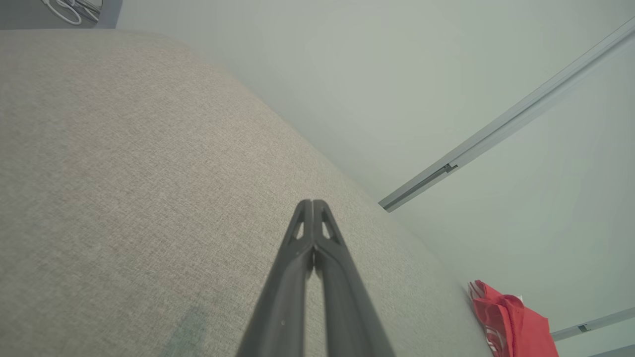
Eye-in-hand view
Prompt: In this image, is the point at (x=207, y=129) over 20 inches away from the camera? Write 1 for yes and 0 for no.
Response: 0

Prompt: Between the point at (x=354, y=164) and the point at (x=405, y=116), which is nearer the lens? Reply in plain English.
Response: It's the point at (x=405, y=116).

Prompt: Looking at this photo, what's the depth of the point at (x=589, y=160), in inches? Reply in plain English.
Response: Depth: 24.5 inches.

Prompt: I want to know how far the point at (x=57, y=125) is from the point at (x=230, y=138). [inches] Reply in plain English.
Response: I get 5.8 inches.

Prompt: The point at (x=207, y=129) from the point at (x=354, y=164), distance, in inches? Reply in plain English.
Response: Estimated: 21.8 inches.

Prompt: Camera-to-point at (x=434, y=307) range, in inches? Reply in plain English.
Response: Roughly 14.0 inches from the viewpoint.

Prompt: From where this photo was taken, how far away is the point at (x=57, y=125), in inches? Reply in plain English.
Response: Maybe 6.7 inches.

